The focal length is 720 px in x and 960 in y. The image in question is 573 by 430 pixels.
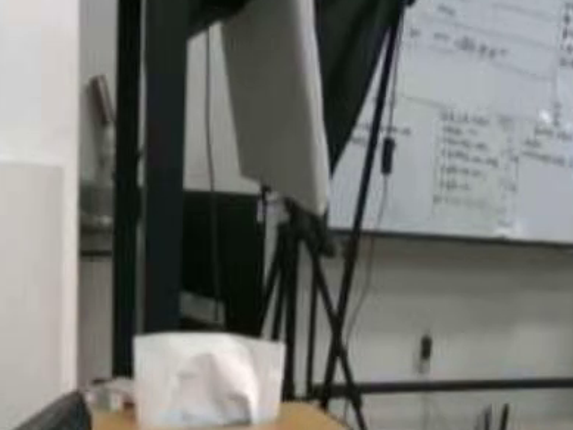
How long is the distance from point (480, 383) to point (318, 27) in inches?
82.37

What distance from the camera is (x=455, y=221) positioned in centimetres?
266.8

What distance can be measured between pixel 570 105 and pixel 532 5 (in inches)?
13.20

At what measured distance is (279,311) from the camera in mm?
2252

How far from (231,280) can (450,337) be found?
1.06 meters

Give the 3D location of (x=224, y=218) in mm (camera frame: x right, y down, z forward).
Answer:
(-207, 13, 2474)

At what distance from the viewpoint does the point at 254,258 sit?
2378 millimetres

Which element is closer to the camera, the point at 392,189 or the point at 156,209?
the point at 156,209

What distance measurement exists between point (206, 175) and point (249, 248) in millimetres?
269

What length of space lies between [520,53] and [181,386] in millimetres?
2397

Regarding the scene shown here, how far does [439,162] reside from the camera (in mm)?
2631

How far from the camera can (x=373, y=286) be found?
2.88 m

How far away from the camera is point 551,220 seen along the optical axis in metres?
2.81

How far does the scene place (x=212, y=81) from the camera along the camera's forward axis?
2.44 m

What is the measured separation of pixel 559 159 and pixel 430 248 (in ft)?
1.84

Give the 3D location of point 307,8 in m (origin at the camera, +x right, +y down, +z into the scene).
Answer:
(0.034, -0.239, 1.148)

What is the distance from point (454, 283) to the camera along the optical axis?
117.34 inches

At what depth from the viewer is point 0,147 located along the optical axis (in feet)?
1.89

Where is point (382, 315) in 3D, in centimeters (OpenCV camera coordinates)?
(39.5, 31.1, 290.5)

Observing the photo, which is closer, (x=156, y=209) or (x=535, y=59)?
(x=156, y=209)
